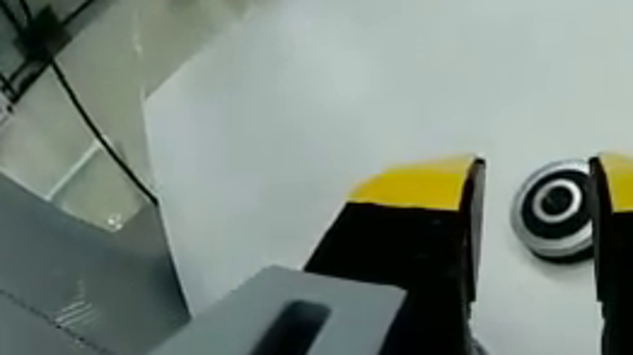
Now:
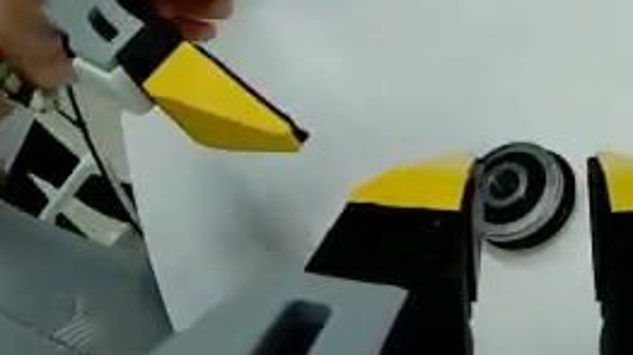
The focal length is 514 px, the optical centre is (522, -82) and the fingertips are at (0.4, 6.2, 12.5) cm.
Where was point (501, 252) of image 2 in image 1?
[547, 266]
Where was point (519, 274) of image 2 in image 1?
[566, 287]
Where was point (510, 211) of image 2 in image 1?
[562, 227]
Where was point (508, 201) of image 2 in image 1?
[560, 218]
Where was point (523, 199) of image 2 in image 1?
[575, 216]
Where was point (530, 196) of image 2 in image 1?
[582, 213]
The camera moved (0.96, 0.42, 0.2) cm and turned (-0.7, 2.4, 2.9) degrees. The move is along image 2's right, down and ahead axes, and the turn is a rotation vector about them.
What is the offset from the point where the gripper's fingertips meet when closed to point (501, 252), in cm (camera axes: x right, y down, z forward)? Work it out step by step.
In image 1: (547, 266)
Lens distortion: too large to triangulate
Depth: about 16.4 cm
Right of the camera: about -0.8 cm
Down from the camera: about 12.6 cm
From the fingertips = (right, down, depth) - fingertips = (-0.8, 12.6, 16.4) - (0.4, 6.2, 12.5) = (-1.2, 6.4, 3.9) cm
Would closing now pinch that exact spot? no
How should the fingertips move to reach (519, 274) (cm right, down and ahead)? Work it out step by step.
In image 1: (566, 287)
Lens distortion: too large to triangulate
Depth: about 15.3 cm
Right of the camera: about -0.1 cm
Down from the camera: about 12.8 cm
From the fingertips = (right, down, depth) - fingertips = (-0.1, 12.8, 15.3) - (0.4, 6.2, 12.5) = (-0.5, 6.6, 2.8) cm
Would closing now pinch that exact spot? no
